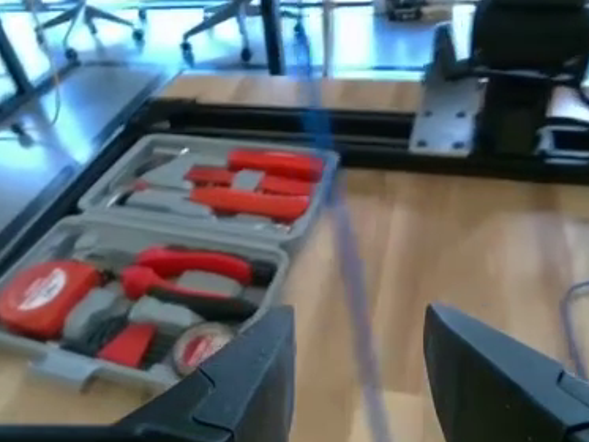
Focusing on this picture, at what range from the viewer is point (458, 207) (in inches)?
16.44

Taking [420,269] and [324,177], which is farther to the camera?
[324,177]

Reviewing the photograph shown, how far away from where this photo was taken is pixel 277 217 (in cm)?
40.4

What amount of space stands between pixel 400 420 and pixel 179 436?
10.61 inches

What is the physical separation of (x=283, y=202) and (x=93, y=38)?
3.199 m

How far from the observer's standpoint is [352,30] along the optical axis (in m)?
2.891

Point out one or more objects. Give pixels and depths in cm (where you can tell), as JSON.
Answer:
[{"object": "strand", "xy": [343, 256]}, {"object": "tool case", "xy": [163, 272], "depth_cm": 37.1}]

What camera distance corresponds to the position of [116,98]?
8.456 feet

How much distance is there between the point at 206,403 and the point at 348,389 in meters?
0.257

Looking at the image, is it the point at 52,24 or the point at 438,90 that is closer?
the point at 438,90

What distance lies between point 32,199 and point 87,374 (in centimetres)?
186.6

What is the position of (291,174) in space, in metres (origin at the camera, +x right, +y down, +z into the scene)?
(-0.002, -0.040, 0.447)

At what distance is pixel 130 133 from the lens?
1.739 feet

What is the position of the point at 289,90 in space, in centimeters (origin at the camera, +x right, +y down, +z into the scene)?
(-0.5, -14.8, 59.1)

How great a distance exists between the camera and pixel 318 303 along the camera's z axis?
1.168ft

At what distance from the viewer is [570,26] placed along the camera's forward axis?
0.353 m

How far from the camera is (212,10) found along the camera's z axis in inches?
114.89

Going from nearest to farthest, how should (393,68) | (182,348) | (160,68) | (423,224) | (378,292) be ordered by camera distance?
(182,348) < (378,292) < (423,224) < (393,68) < (160,68)
